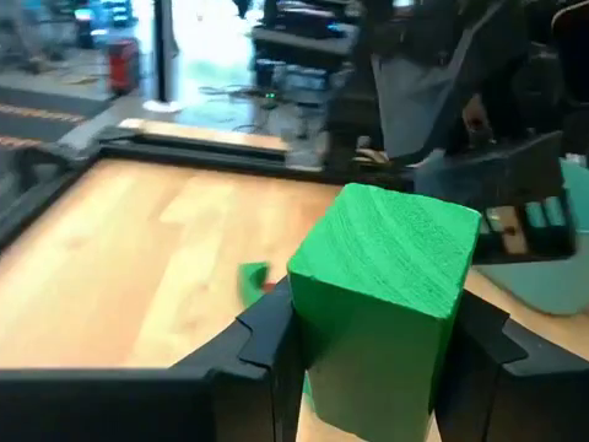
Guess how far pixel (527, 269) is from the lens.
42.2 centimetres
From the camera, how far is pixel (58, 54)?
422.4 centimetres
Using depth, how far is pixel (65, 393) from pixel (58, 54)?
512.9 centimetres
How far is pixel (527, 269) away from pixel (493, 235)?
27.5 centimetres
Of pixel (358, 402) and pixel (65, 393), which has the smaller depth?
Pixel (65, 393)
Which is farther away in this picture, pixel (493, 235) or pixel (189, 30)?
Pixel (189, 30)
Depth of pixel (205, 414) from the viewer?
4.1 centimetres
